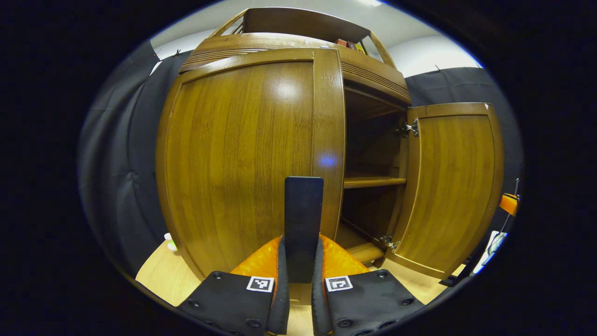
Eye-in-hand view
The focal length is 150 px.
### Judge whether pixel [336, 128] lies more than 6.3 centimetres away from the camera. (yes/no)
Yes

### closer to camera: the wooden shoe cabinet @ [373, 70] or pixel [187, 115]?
Pixel [187, 115]

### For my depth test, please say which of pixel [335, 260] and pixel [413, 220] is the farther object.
Pixel [413, 220]

